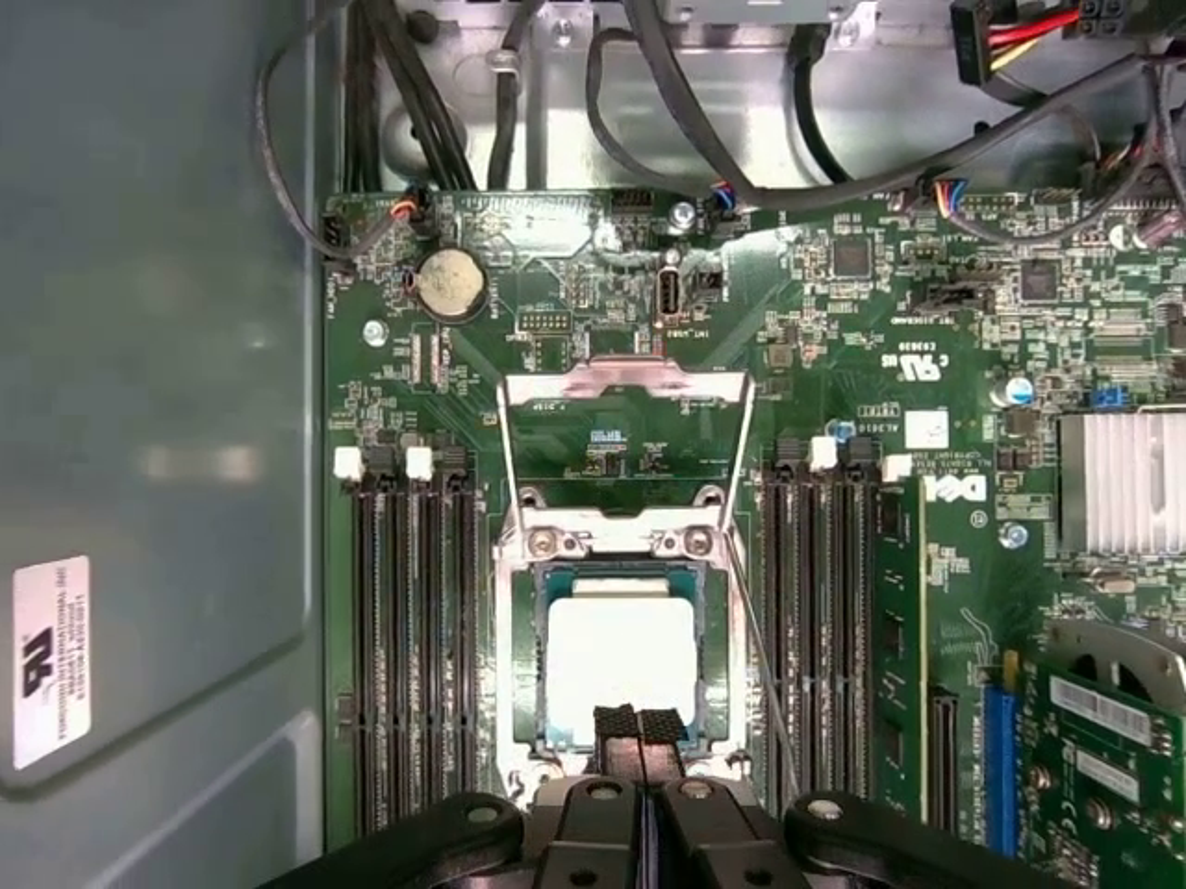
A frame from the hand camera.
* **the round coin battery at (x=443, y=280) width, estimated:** 2.3 cm
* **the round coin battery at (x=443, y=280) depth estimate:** 21.9 cm
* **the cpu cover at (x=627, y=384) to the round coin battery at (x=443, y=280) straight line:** 6.3 cm
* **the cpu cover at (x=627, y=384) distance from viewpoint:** 22.3 cm
